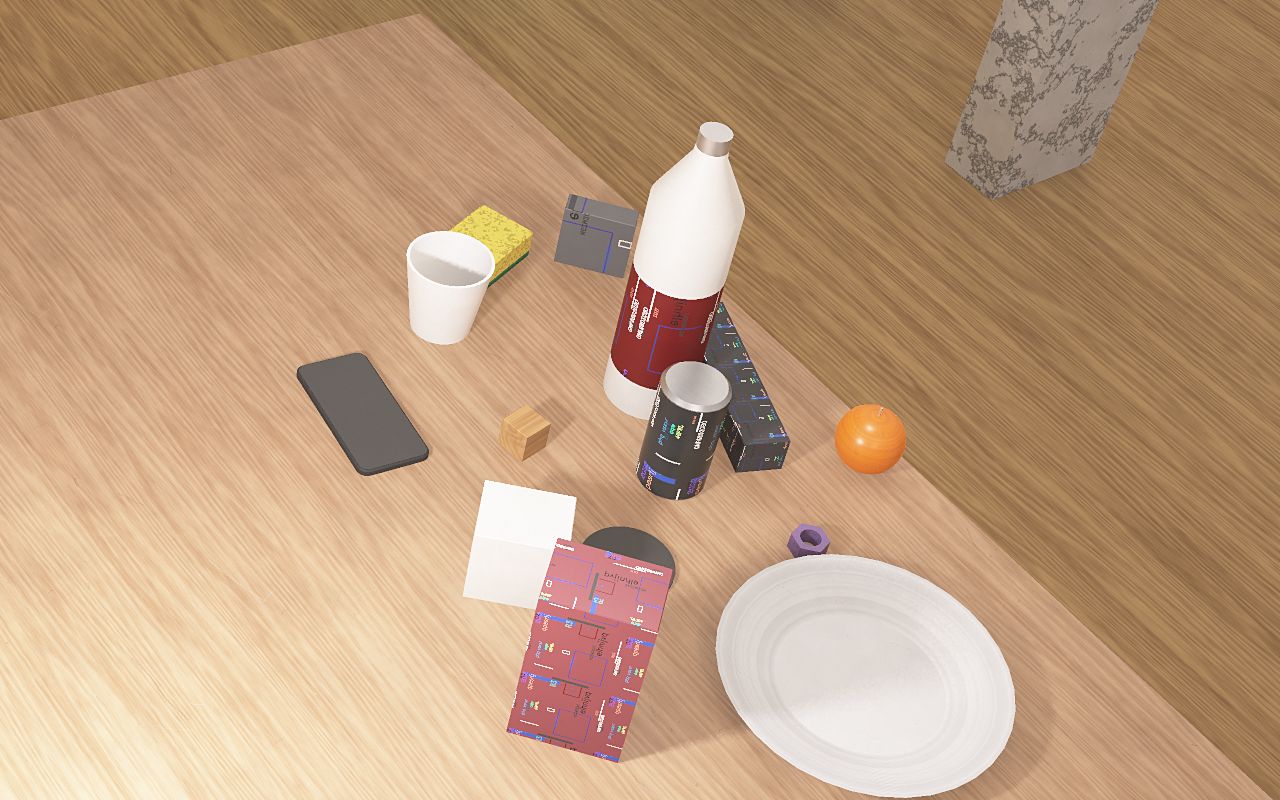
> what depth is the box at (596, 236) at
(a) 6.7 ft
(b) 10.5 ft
a
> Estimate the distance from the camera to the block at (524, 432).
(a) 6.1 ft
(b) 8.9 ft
a
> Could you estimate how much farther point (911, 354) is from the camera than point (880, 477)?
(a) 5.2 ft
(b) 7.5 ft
a
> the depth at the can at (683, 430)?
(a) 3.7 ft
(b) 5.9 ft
b
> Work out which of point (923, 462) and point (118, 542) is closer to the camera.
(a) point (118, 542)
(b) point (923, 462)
a
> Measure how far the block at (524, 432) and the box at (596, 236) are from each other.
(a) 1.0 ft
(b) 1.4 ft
a
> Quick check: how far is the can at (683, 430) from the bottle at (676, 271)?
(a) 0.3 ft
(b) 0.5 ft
b
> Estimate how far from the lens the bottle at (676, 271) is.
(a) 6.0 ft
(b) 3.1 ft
a
